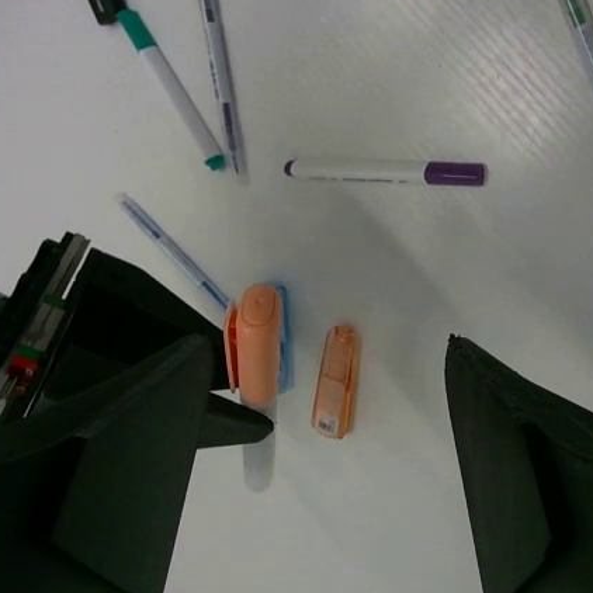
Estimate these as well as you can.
To focus on the stubby orange highlighter at (335, 382) instead of the peach highlighter at (257, 344), should a photographer set the lens farther or nearer?
Options: nearer | farther
farther
Raising the minimum range of a depth filter until one of the peach highlighter at (257, 344) or the stubby orange highlighter at (335, 382) is dropped, which goes first?
Options: the stubby orange highlighter | the peach highlighter
the peach highlighter
